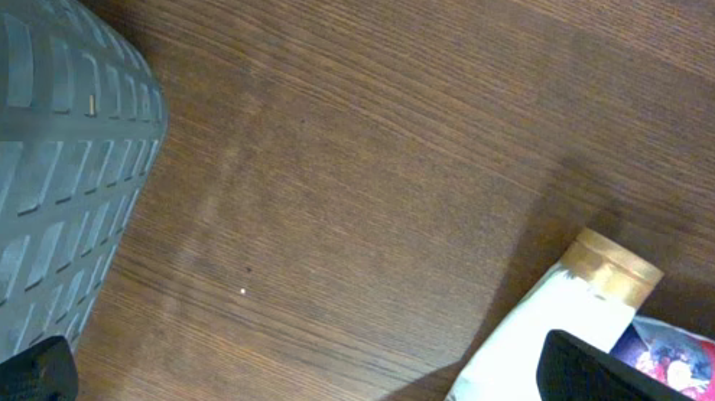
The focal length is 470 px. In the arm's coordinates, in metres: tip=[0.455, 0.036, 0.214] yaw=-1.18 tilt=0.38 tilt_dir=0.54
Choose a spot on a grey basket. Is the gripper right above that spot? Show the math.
Grey basket: at (9, 119)
Where the gripper would land: (328, 218)
Offset right in the picture ~ -0.082 m
Offset up in the picture ~ 0.051 m
Picture right, in the arm's axes = (cos(yaw), sin(yaw)) = (cos(-1.18), sin(-1.18)) = (0.381, -0.925)
Picture up, in the arm's axes = (-sin(yaw), cos(yaw)) = (0.925, 0.381)
Move = offset right * picture right + offset up * picture up = -0.082 * (0.381, -0.925) + 0.051 * (0.925, 0.381) = (0.016, 0.095) m
Target = tip + move = (0.455, 0.036) + (0.016, 0.095) = (0.471, 0.131) m
Distance to move = sqrt(0.016**2 + 0.095**2) = 0.096 m
Lined up (within 0.02 m)? 0.096 >= 0.02, so no
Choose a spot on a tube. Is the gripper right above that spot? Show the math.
Tube: at (592, 289)
Where the gripper would land: (328, 218)
Offset right in the picture ~ 0.152 m
Offset up in the picture ~ -0.033 m
Picture right, in the arm's axes = (cos(yaw), sin(yaw)) = (cos(-1.18), sin(-1.18)) = (0.381, -0.925)
Picture up, in the arm's axes = (-sin(yaw), cos(yaw)) = (0.925, 0.381)
Move = offset right * picture right + offset up * picture up = 0.152 * (0.381, -0.925) + (-0.033) * (0.925, 0.381) = (0.027, -0.153) m
Target = tip + move = (0.455, 0.036) + (0.027, -0.153) = (0.482, -0.117) m
Distance to move = sqrt(0.027**2 + (-0.153)**2) = 0.155 m
Lined up (within 0.02 m)? 0.155 >= 0.02, so no
